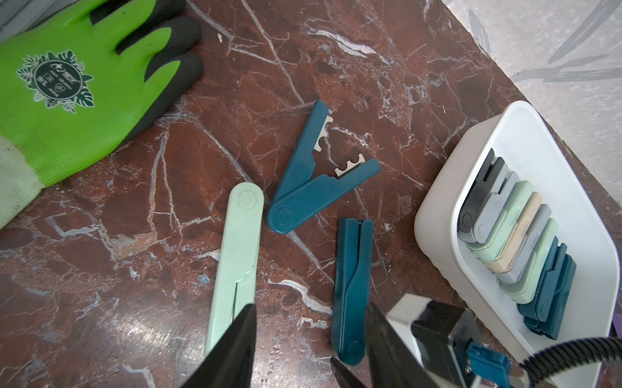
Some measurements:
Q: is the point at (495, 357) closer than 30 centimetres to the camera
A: Yep.
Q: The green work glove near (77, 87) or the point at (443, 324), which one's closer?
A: The point at (443, 324).
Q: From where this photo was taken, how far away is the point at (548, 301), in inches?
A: Roughly 13.7 inches.
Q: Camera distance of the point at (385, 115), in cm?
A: Roughly 29.7 centimetres.
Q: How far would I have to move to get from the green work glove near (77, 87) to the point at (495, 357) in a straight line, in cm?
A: Roughly 33.9 centimetres.
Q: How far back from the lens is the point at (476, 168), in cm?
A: Roughly 24.2 centimetres.
